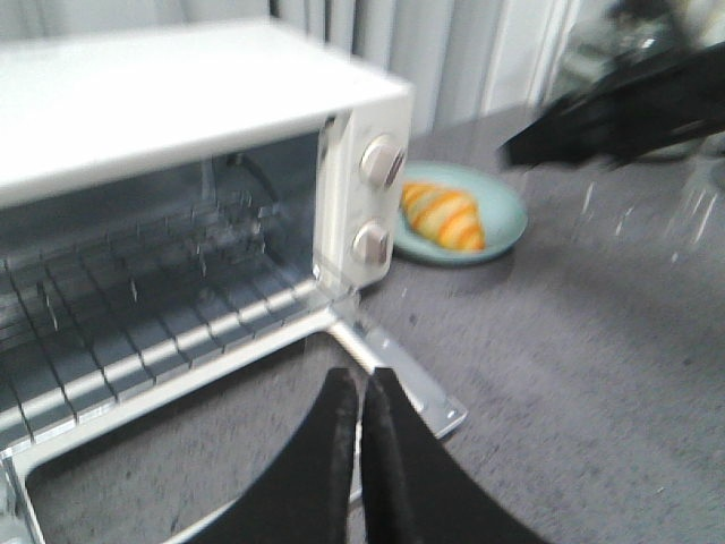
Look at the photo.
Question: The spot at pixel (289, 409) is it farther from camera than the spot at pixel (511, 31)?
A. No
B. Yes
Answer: A

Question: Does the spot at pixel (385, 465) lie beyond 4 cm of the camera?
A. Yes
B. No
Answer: A

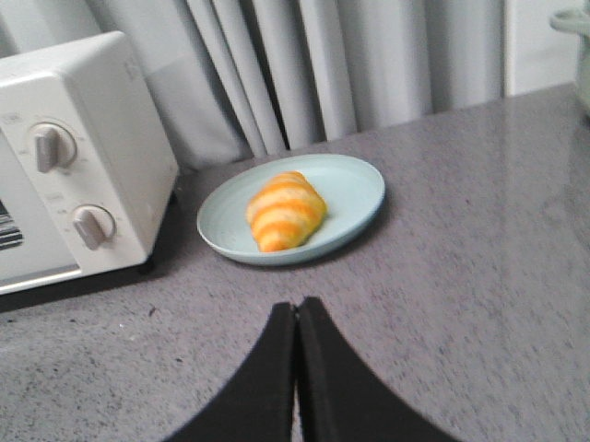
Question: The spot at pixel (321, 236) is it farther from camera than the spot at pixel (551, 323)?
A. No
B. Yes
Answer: B

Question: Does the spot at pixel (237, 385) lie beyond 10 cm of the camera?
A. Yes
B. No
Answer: B

